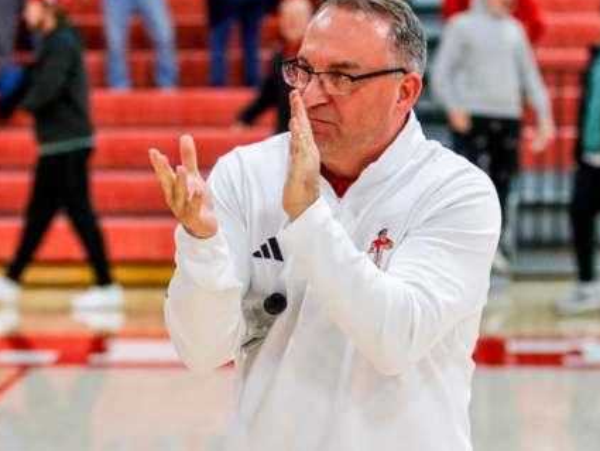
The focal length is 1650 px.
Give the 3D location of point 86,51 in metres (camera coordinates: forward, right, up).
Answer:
(13.27, -1.71, 1.39)

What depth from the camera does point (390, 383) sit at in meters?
2.58

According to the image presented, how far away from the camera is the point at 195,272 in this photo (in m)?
2.49

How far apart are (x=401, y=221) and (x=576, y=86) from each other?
9.80 meters

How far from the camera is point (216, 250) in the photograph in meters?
2.51

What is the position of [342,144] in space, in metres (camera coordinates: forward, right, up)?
(2.68, 0.07, 0.13)

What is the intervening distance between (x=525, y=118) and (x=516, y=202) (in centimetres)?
154

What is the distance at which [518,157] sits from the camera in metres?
10.0

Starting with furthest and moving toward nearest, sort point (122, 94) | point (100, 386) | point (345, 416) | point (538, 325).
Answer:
point (122, 94)
point (538, 325)
point (100, 386)
point (345, 416)

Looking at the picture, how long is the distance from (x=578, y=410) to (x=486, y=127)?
3242 mm

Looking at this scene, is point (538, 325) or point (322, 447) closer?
point (322, 447)

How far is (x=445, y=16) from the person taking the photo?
38.3 ft

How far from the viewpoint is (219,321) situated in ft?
8.32

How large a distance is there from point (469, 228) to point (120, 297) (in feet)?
23.5

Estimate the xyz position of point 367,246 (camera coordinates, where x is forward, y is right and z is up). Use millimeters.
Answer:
(2655, 109, -34)

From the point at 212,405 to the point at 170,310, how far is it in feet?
14.9

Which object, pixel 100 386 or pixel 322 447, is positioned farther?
pixel 100 386

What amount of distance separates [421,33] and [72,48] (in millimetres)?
6748

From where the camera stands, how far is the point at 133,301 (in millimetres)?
10059

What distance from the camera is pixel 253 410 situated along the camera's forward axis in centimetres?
264

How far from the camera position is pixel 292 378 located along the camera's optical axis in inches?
102

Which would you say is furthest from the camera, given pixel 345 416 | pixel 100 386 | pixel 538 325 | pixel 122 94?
pixel 122 94

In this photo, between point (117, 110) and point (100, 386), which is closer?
point (100, 386)
